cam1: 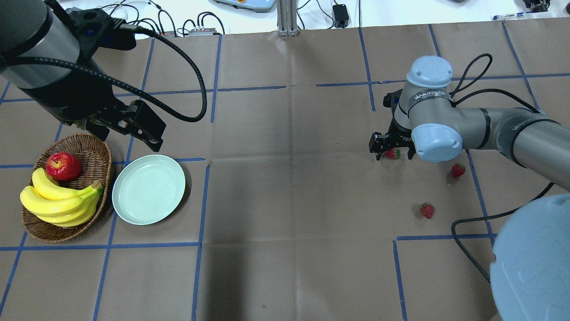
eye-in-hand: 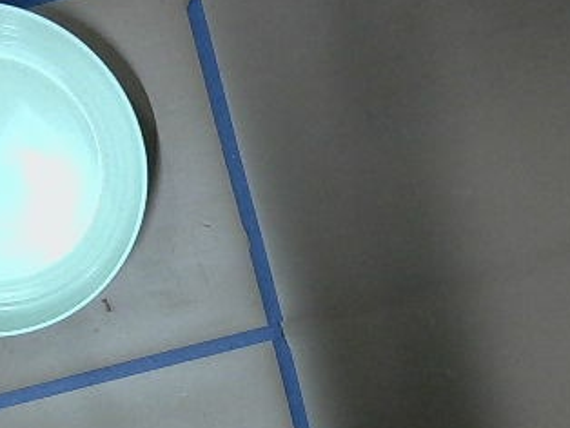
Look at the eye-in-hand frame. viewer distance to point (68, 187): 0.504 m.
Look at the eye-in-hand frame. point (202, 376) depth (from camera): 0.532 m.
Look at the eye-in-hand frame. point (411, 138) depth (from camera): 0.519 m.
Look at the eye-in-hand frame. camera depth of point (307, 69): 0.507 m.
